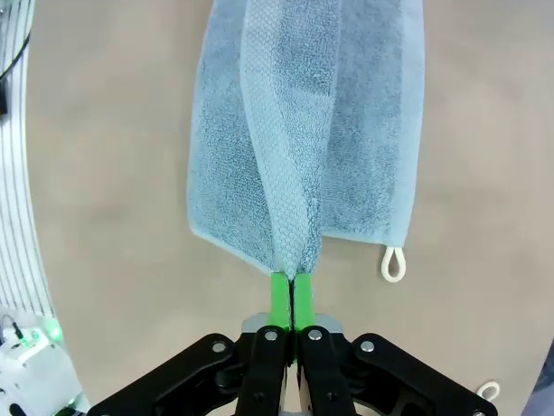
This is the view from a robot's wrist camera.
By my estimate, the point at (x=32, y=38) is 0.251 m from the camera.
Measured from the camera, the point at (x=415, y=74) is 0.234 m away.
The camera is separated from the point at (x=519, y=82) by 0.225 m.
The depth of the point at (x=472, y=264) is 0.261 m.
The camera's distance to the point at (x=366, y=181) comes out to 0.254 m.
Of the point at (x=535, y=158) and the point at (x=297, y=184), the one nearer the lens is the point at (x=297, y=184).
